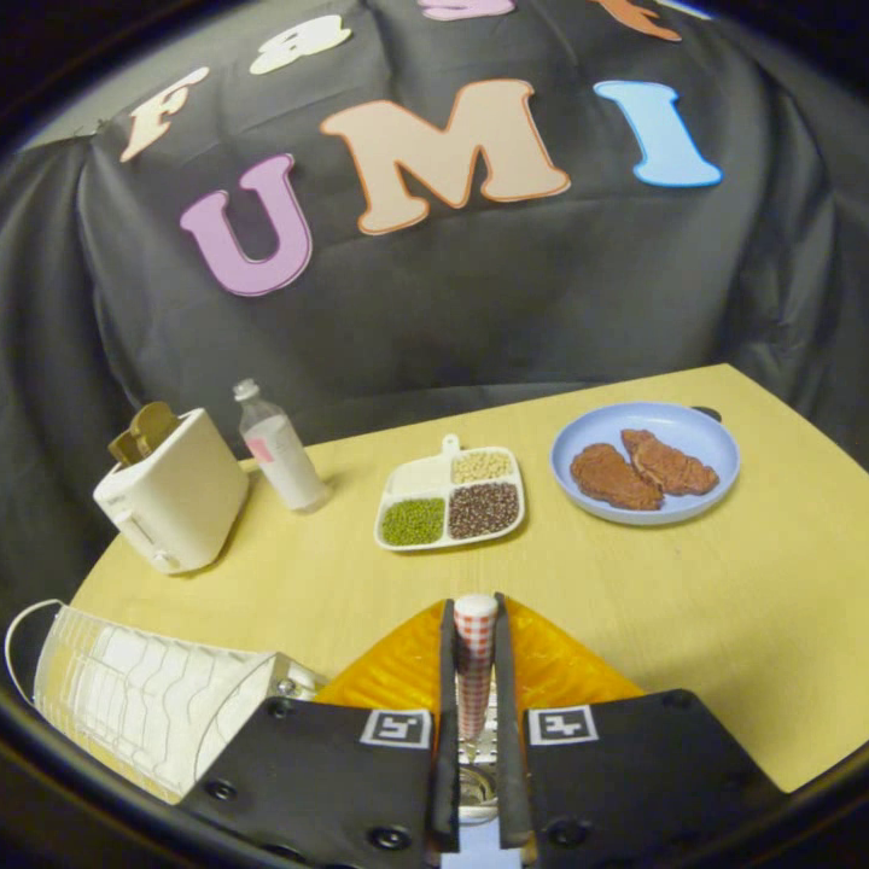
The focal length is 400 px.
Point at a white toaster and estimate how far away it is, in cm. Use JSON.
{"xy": [171, 496], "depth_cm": 38.0}
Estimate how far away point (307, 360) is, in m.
0.716
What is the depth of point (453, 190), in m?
0.514
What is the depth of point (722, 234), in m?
0.493
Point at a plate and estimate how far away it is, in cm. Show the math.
Pixel: (424, 478)
Opposite edges: (380, 500), (520, 481)
Size in pixels = sqrt((520 - 380)^2 + (500 - 481)^2) = 141 px
Actual size ≈ 16.1 cm
Depth = focal length * actual size / size in pixels = 400 * 16.1 / 141 = 45.7 cm
